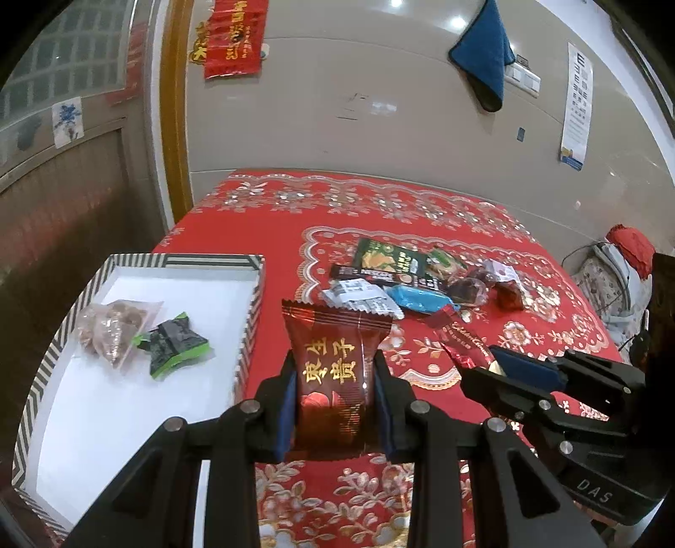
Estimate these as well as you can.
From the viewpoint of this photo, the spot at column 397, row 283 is 306 mm away.
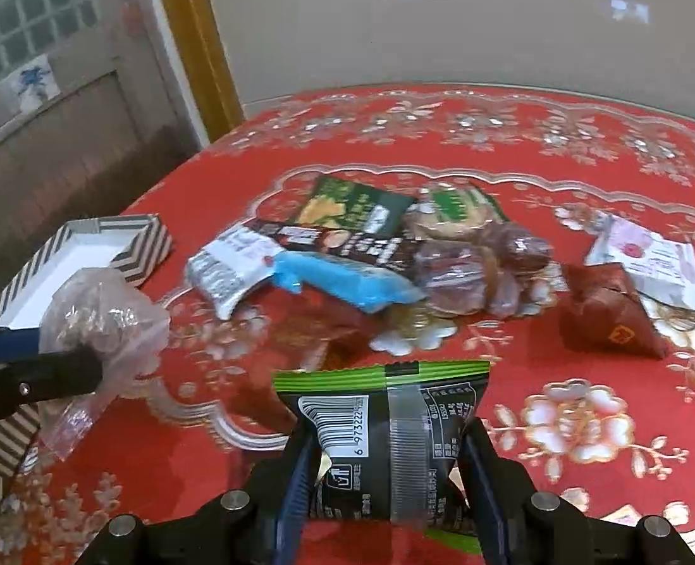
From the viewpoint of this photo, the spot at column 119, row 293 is 147 mm away.
